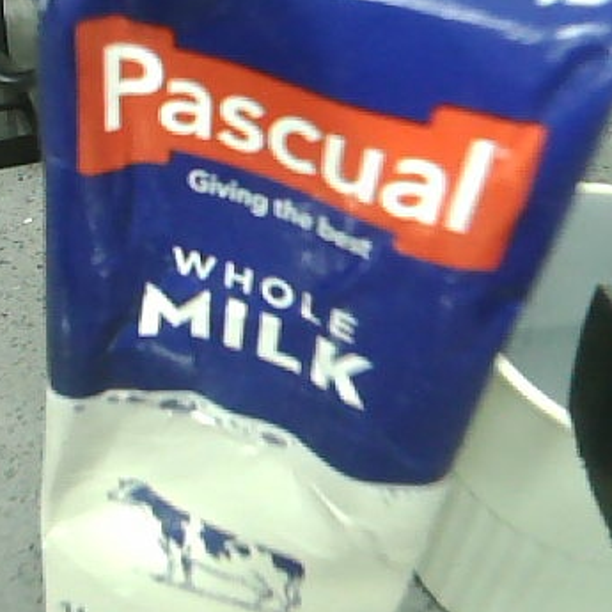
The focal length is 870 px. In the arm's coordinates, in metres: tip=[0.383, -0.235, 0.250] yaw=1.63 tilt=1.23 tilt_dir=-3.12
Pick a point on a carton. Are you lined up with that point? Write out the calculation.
Carton: pixel (311, 236)
Where the gripper would land if it went straight down: (232, 606)
Error right in the picture ≈ 0.000 m
Error up in the picture ≈ 0.008 m
Picture right, in the arm's axes = (cos(yaw), sin(yaw)) = (cos(1.63), sin(1.63)) = (-0.059, 0.998)
Picture up, in the arm's axes = (-sin(yaw), cos(yaw)) = (-0.998, -0.059)
Move = error right × picture right + error up × picture up = 0.000 × (-0.059, 0.998) + 0.008 × (-0.998, -0.059) = (-0.008, 0.000) m
Goal = tip + move = (0.383, -0.235) + (-0.008, 0.000) = (0.375, -0.235) m
Distance to move = √((-0.008)² + 0.000²) = 0.008 m
Lined up (within 0.02 m)? 0.008 < 0.02, so yes
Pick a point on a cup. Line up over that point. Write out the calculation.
Cup: pixel (525, 522)
Where the gripper would land if it went straight down: (232, 606)
Error right in the picture ≈ 0.065 m
Error up in the picture ≈ 0.032 m
Picture right, in the arm's axes = (cos(yaw), sin(yaw)) = (cos(1.63), sin(1.63)) = (-0.059, 0.998)
Picture up, in the arm's axes = (-sin(yaw), cos(yaw)) = (-0.998, -0.059)
Move = error right × picture right + error up × picture up = 0.065 × (-0.059, 0.998) + 0.032 × (-0.998, -0.059) = (-0.036, 0.063) m
Goal = tip + move = (0.383, -0.235) + (-0.036, 0.063) = (0.347, -0.172) m
Distance to move = √((-0.036)² + 0.063²) = 0.073 m
Lined up to begin with (within 0.02 m)? 0.073 ≥ 0.02, so no
